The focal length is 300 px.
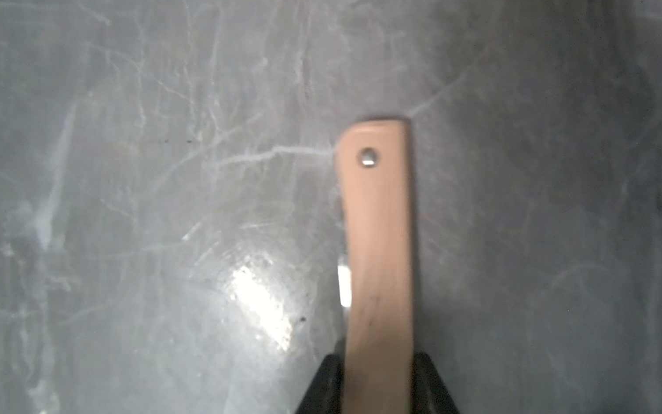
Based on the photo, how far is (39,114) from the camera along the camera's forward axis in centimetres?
10.4

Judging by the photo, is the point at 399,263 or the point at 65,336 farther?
the point at 65,336

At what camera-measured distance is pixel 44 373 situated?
0.347 ft

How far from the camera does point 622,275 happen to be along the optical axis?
8.4 centimetres

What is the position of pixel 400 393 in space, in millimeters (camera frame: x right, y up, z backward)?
(20, -49, -82)

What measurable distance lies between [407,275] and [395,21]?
0.07 metres

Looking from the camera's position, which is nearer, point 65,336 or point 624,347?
point 624,347

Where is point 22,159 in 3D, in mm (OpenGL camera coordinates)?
(-95, 14, -105)

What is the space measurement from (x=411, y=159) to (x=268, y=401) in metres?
0.09

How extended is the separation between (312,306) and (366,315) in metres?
0.02

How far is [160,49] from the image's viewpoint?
99 millimetres

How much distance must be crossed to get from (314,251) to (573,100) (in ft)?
0.30

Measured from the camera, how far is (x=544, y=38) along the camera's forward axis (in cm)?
8.5

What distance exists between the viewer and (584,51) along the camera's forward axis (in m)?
0.08

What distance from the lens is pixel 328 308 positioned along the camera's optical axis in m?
0.10

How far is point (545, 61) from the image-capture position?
0.279ft

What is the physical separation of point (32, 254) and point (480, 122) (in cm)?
14.5

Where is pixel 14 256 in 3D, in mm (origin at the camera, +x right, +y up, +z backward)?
(-97, -14, -106)

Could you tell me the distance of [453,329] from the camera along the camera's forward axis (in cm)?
9.0

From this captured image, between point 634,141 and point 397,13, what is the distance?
0.276 ft
